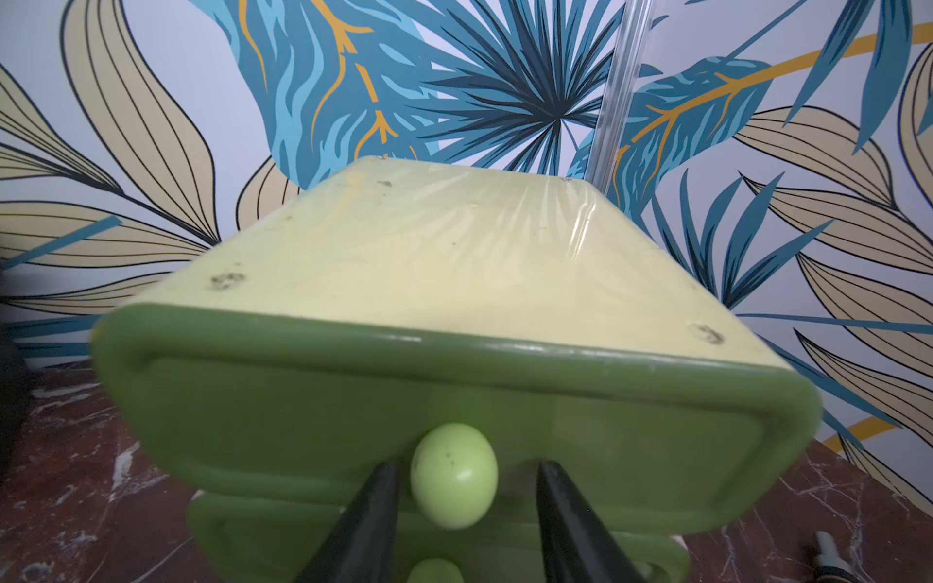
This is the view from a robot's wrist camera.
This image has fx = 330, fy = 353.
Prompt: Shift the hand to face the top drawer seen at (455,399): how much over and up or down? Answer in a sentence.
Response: The alignment correction needed for the top drawer in the gripper's frame is 0.3 centimetres to the left and 2.5 centimetres up.

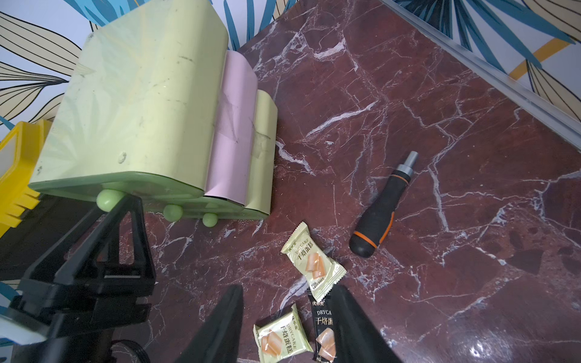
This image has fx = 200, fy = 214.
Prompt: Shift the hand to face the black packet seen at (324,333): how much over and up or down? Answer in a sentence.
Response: The alignment correction needed for the black packet seen at (324,333) in the gripper's frame is 4.8 centimetres to the right and 19.1 centimetres down.

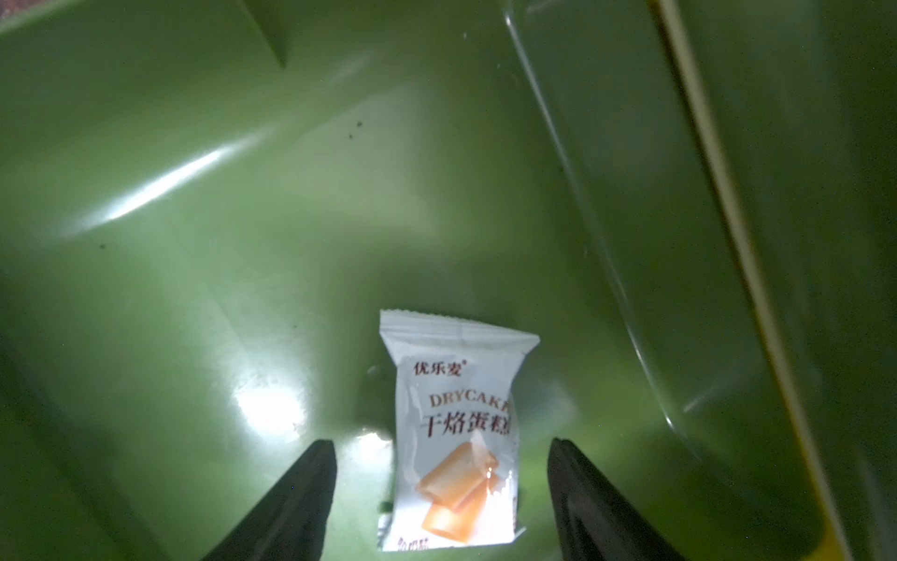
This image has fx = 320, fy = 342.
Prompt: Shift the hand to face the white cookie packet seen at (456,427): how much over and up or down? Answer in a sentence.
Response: The alignment correction needed for the white cookie packet seen at (456,427) in the gripper's frame is 0.4 centimetres to the right and 0.3 centimetres up.

